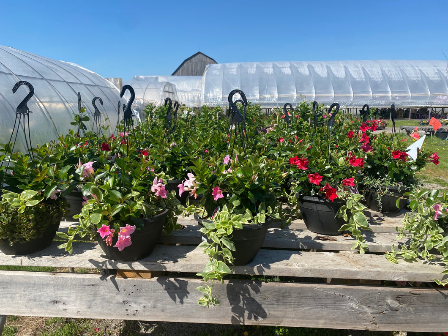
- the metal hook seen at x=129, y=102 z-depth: 47in
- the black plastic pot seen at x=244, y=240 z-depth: 48in
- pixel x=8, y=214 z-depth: 48in
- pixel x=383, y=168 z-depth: 59in
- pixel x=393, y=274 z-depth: 48in
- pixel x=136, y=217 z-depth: 48in
